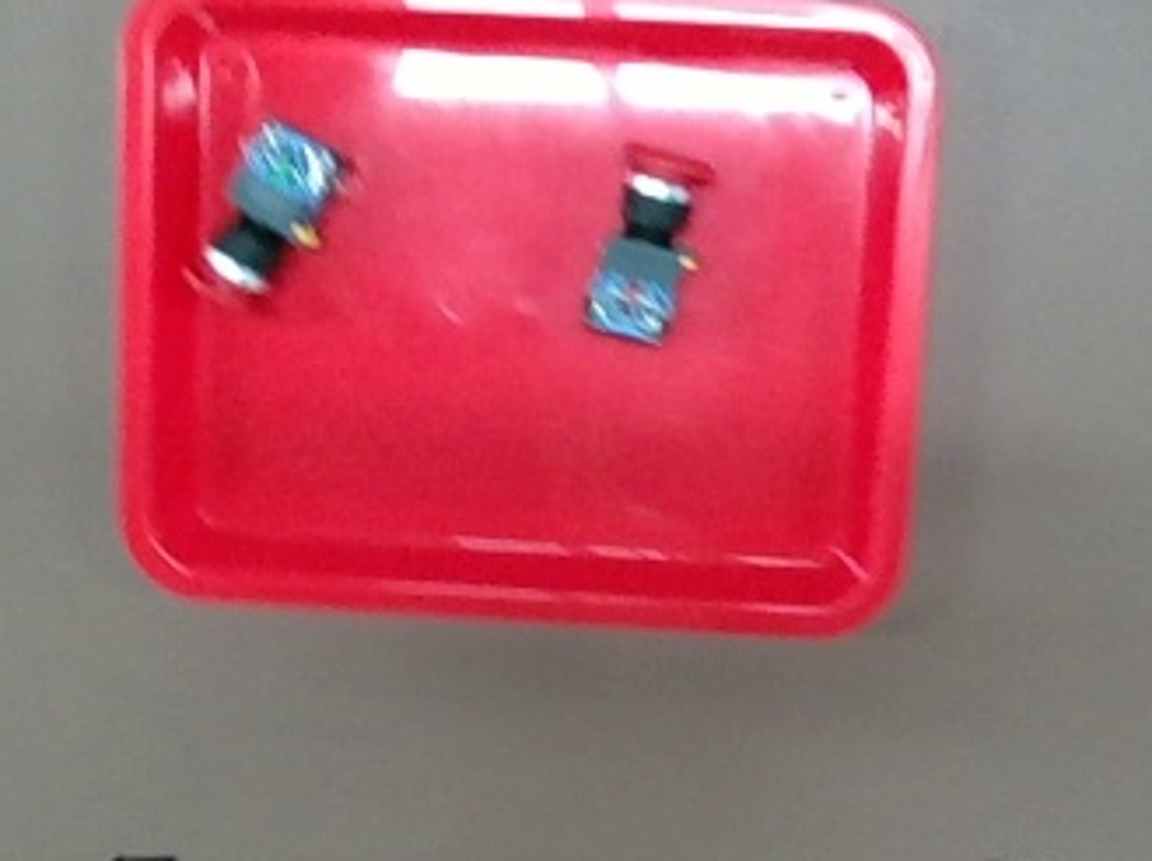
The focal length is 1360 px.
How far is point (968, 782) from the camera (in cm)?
60.9
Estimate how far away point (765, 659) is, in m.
0.602
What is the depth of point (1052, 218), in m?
0.576
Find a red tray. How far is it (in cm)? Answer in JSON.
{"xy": [400, 432], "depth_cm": 59.1}
